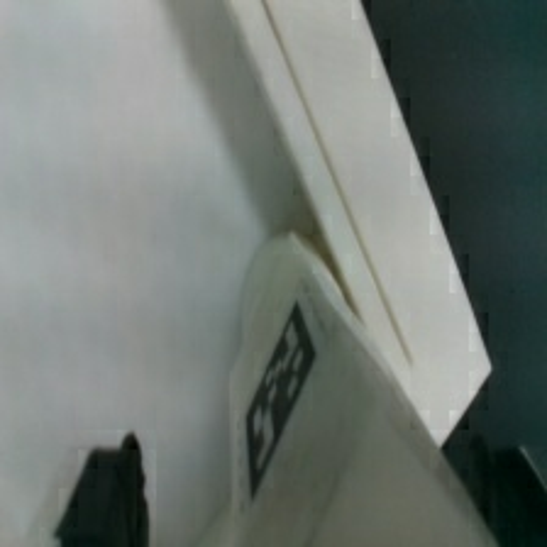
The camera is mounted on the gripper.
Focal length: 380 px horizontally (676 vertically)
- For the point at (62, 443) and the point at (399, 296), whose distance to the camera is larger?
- The point at (62, 443).
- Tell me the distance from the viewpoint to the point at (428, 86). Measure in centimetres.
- Roughly 14.1 cm.
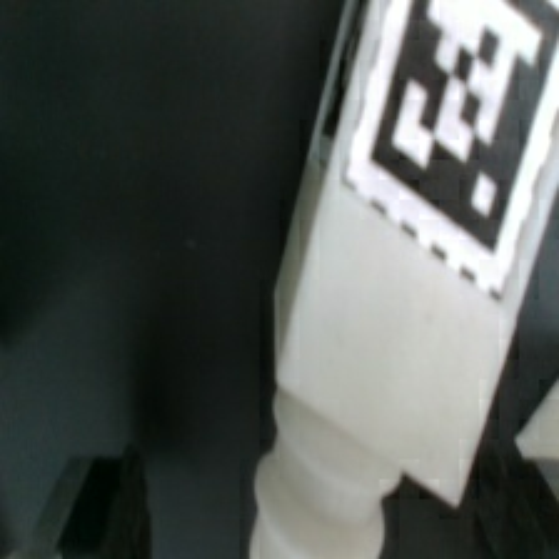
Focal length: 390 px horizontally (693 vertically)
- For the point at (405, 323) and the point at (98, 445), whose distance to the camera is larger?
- The point at (98, 445).
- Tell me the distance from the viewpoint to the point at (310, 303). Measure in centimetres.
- Roughly 5.7 cm.
